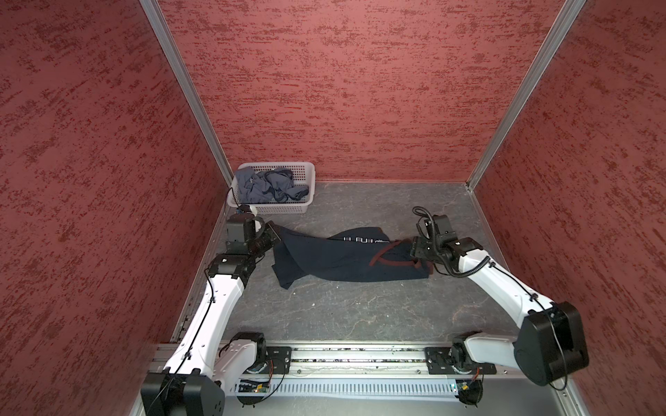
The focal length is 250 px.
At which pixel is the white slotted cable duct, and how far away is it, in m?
(278, 388), 0.708 m
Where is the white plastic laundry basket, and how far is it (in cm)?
(304, 173), 120.4 cm
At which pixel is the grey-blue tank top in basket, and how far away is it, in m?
(253, 185), 1.108 m
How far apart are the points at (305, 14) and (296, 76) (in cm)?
18.5
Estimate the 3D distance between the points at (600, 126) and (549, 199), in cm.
24.6
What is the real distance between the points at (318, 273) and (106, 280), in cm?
57.7
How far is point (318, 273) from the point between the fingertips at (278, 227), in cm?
23.9
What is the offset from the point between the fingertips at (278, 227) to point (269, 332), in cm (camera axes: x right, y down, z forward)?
-2.6, 33.6, -0.3
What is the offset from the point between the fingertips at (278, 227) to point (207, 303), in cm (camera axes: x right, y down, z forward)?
-5.0, 11.4, -33.2
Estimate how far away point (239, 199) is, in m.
1.080
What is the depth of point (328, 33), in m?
0.772
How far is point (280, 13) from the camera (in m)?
0.740
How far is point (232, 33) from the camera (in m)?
0.779
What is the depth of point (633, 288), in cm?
57.8
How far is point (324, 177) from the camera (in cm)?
126.0
